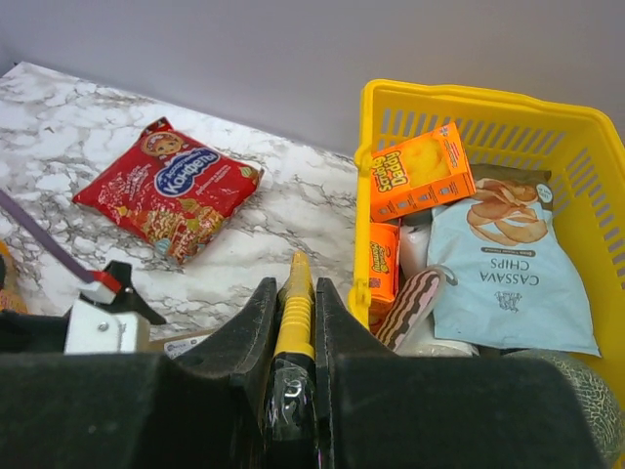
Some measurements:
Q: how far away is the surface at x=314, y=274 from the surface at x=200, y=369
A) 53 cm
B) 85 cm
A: A) 53 cm
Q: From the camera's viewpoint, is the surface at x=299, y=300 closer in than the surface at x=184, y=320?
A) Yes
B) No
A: A) Yes
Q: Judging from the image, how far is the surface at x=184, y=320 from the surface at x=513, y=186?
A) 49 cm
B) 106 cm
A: A) 49 cm
